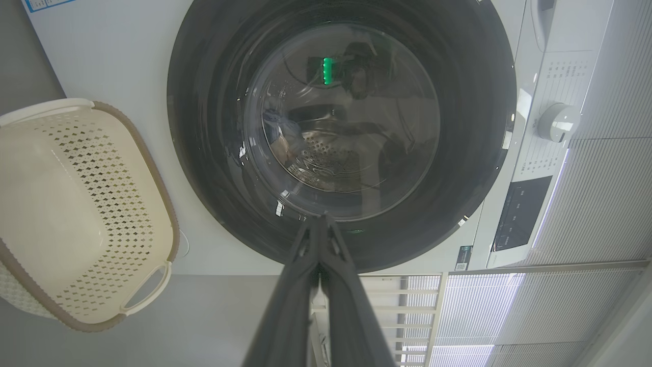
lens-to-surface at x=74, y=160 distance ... 41.1 cm.
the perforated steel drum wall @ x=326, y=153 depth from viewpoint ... 40.9 cm.
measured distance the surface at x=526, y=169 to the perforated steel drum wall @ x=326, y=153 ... 33.1 cm.
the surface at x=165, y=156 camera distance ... 43.0 cm.
